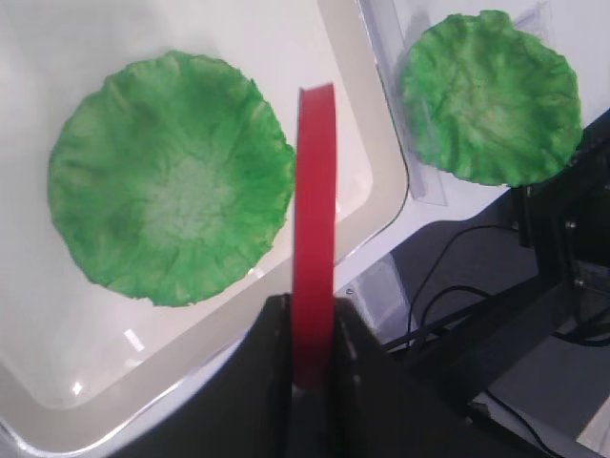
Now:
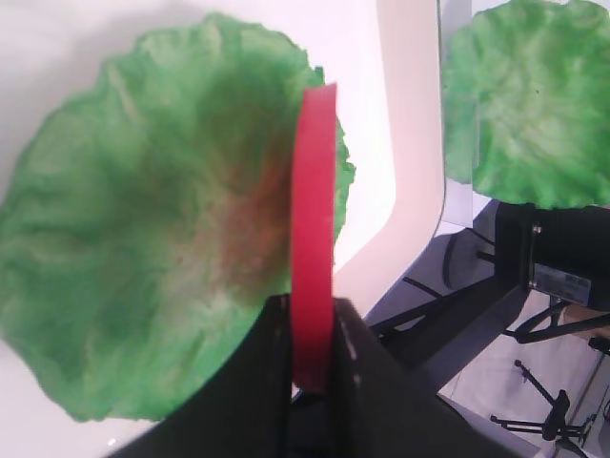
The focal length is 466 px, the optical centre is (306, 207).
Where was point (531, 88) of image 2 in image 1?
[474, 84]
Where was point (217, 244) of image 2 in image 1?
[186, 189]
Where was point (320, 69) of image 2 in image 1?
[252, 80]
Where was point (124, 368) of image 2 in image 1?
[127, 258]
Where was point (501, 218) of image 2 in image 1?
[534, 216]
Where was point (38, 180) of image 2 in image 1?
[72, 140]
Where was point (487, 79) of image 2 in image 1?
[443, 81]
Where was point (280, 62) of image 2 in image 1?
[222, 74]
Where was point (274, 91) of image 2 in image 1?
[219, 92]
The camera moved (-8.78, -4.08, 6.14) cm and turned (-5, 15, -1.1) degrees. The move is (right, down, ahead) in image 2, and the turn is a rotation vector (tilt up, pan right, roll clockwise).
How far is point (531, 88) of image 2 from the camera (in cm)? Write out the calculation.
Same point in image 1: (474, 84)
Lens distortion: small
With the camera's turn undone = (474, 84) rotated by (5, -15, 1.1) degrees = (350, 50)
Shift in x = 350 - 531 = -181 px
Pixels from centre = 350 - 306 = 44 px
Depth = (focal length * move right - pixels from centre * move ahead) / shift = (466 * (-8.78) - 44 * 6.14) / (-181) = (-4091.48 - 270.16) / (-181) = -4361.64 / (-181) = 24.1 cm
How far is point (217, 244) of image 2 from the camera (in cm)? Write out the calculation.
Same point in image 1: (186, 189)
Lens distortion: small
With the camera's turn undone = (186, 189) rotated by (5, -15, 1.1) degrees = (42, 140)
Shift in x = 42 - 217 = -175 px
Pixels from centre = 42 - 306 = -264 px
Depth = (focal length * move right - pixels from centre * move ahead) / shift = (466 * (-8.78) - (-264) * 6.14) / (-175) = (-4091.48 - (-1620.96)) / (-175) = -2470.52 / (-175) = 14.1 cm
